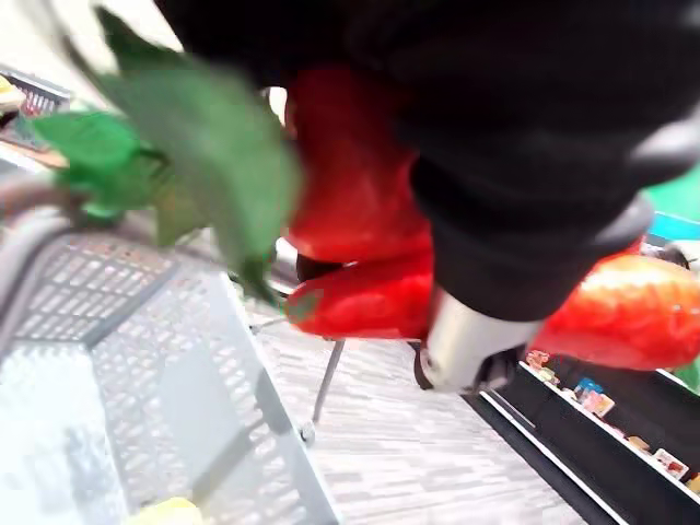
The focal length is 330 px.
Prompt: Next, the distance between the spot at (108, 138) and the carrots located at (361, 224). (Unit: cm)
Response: 10.9 centimeters.

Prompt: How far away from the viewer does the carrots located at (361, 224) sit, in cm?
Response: 8.6 centimeters.

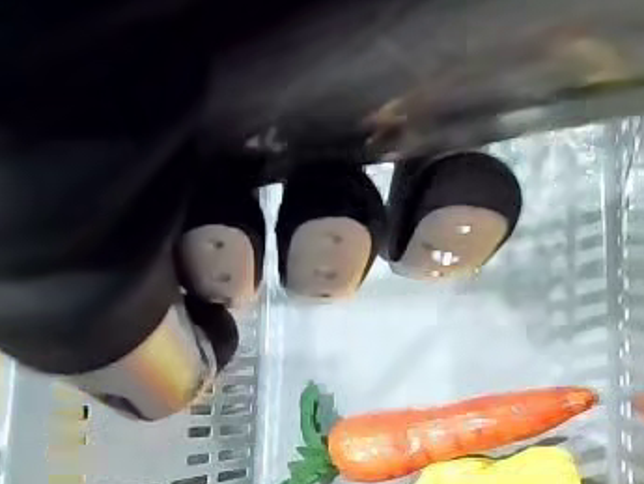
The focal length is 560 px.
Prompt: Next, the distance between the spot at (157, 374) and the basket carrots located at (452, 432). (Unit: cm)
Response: 22.2 centimeters.

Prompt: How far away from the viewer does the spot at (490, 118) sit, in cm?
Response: 8.9 centimeters.

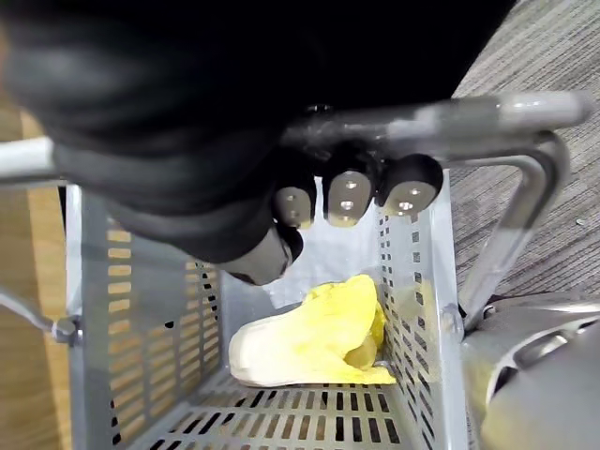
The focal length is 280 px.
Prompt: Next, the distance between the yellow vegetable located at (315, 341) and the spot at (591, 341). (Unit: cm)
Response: 21.4 centimeters.

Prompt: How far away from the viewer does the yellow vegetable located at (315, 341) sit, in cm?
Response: 29.8 centimeters.

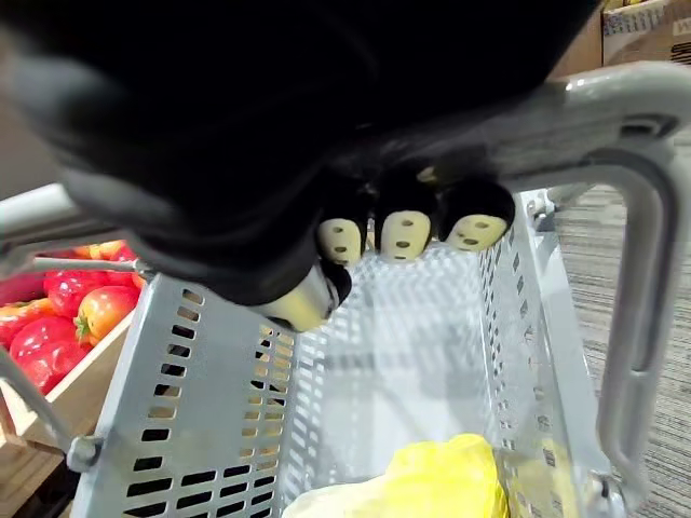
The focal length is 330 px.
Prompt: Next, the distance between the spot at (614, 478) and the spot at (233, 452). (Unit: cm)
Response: 24.0 centimeters.

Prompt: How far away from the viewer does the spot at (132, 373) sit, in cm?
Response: 18.8 centimeters.

